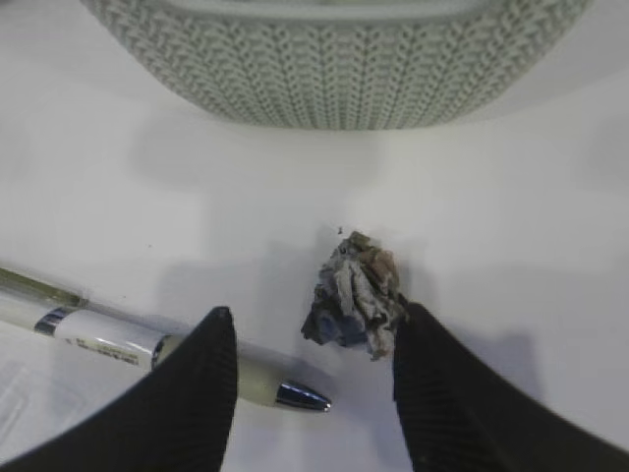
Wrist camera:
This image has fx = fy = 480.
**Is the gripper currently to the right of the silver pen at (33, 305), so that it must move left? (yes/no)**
yes

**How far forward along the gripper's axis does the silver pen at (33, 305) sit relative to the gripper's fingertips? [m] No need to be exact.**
approximately 0.03 m

